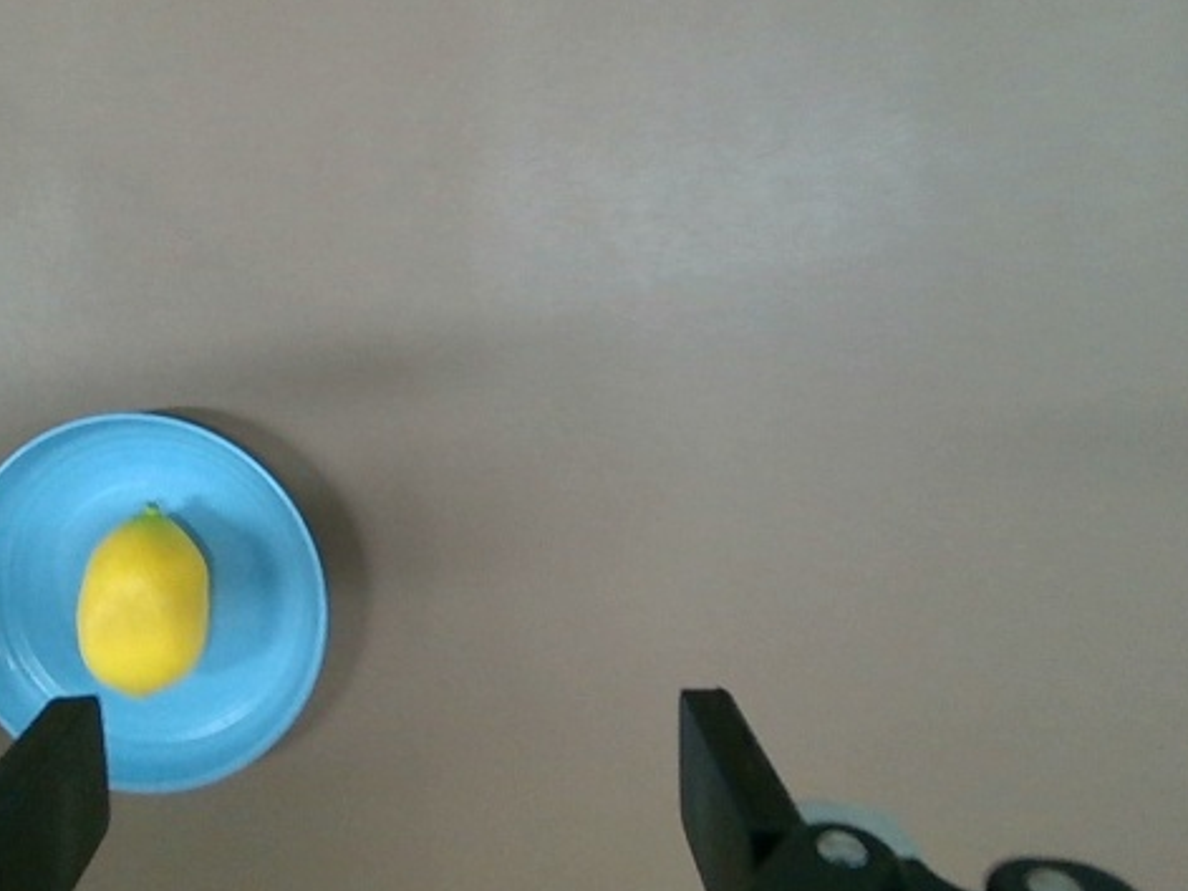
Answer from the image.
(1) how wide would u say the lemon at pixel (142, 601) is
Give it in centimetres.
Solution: 6.1 cm
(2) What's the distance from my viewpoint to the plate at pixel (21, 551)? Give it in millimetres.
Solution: 520 mm
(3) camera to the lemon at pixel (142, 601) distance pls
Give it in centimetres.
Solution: 46.1 cm
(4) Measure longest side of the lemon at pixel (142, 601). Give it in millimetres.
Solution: 88 mm
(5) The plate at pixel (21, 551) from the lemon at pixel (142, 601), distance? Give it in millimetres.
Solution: 104 mm
